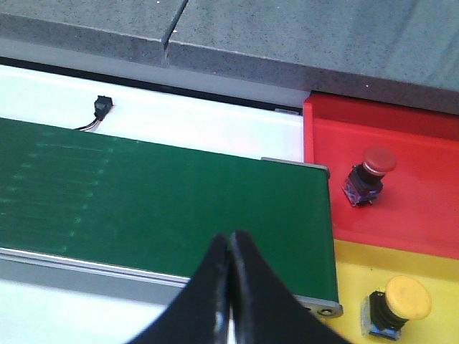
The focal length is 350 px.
When a scanner sweeps this picture from top to bottom, does it reach the yellow cap @ 409,300 later than the red-capped button @ 380,159?
1) no
2) yes

2

If each half of the frame held a separate inventory, which half's inventory, left or right, would be missing the yellow cap @ 409,300?
1) left
2) right

1

